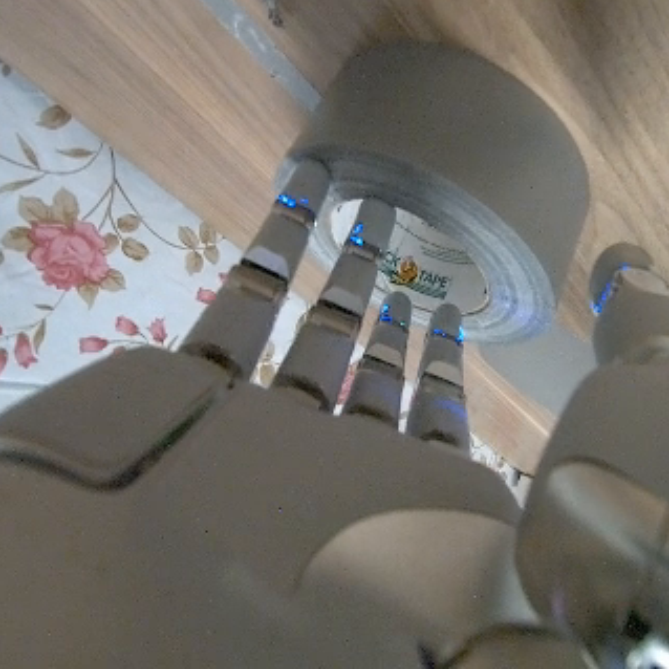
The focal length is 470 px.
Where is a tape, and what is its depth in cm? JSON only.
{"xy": [437, 137], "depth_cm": 15.4}
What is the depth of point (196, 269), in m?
0.454
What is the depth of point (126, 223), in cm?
41.9
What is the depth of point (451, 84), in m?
0.160
